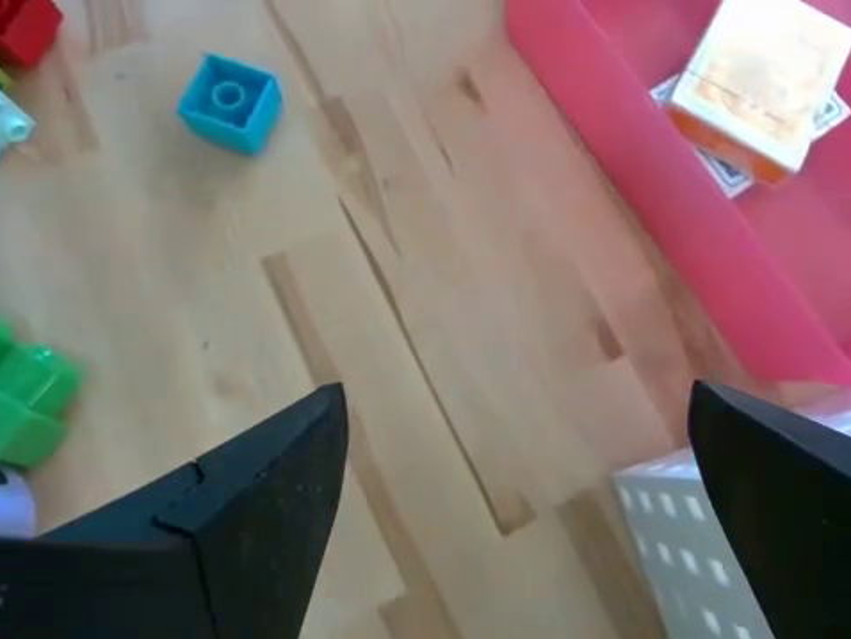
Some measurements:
(1) left/right + up/down from the gripper axis to the small blue brick at (228, 109)
Give it in millimetres.
Solution: 120 to the left, 53 up
(2) How far must the fingertips go to be at the pink tray at (842, 266) (millimetres)? Number only.
Solution: 255
(3) What is the depth value of the small blue brick at (228, 109) (millimetres)? Number only.
Solution: 253
